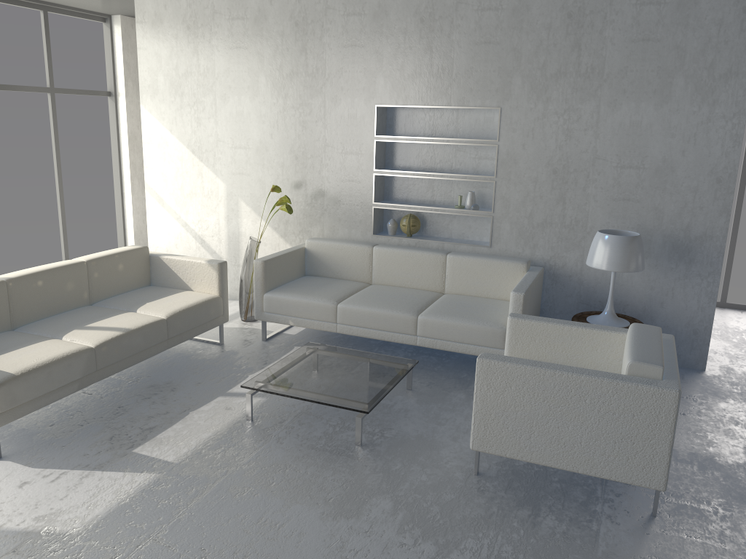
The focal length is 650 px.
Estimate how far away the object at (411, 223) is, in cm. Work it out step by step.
Edges: (402, 216), (418, 232)
Real size ≈ 16.7 cm
Apparent size = √((418 - 402)² + (232 - 216)²) = 23 px
Depth = focal length · real size / apparent size = 650 · 16.7 / 23 = 472.0 cm
